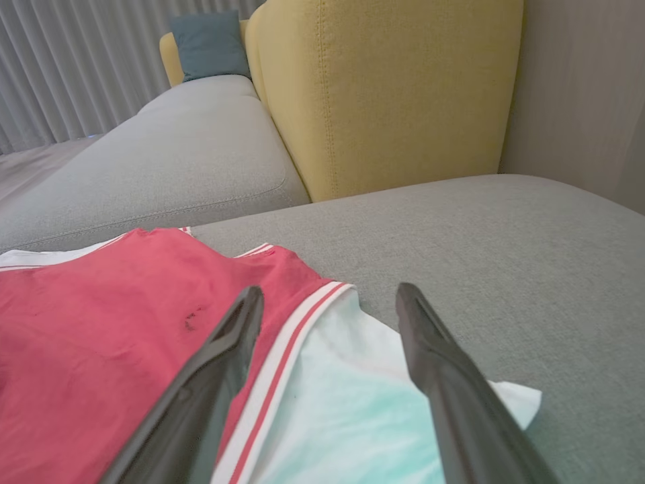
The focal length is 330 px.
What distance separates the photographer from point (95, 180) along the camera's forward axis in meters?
0.59

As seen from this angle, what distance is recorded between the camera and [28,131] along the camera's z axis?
3081 mm

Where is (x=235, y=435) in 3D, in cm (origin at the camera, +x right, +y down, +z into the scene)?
(-4.0, 8.8, 14.4)

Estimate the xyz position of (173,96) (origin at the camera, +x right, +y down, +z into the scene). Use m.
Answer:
(-0.694, -0.677, 1.595)

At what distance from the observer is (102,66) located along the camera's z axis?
118.60 inches

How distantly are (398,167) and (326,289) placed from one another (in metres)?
0.34

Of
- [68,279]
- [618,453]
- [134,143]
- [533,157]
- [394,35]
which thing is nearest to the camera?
[618,453]

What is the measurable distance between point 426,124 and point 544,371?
1.274ft

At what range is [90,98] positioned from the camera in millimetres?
3096

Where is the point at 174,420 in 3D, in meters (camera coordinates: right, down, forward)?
(-0.028, 0.034, 0.060)

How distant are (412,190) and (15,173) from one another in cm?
309.6

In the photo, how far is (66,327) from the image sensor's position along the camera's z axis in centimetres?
20.4

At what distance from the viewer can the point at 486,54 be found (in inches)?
17.59

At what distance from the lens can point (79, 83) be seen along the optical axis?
3.02 m

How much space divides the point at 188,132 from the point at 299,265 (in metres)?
0.70

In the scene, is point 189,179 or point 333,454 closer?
point 333,454

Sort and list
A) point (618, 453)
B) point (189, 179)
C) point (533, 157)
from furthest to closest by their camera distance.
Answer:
1. point (189, 179)
2. point (533, 157)
3. point (618, 453)

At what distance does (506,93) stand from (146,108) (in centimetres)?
150.1

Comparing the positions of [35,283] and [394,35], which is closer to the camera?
[35,283]

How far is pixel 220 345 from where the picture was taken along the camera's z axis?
80mm

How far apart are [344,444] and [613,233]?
10.69 inches

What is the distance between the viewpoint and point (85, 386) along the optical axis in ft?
0.54

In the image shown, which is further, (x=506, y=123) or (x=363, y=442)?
(x=506, y=123)
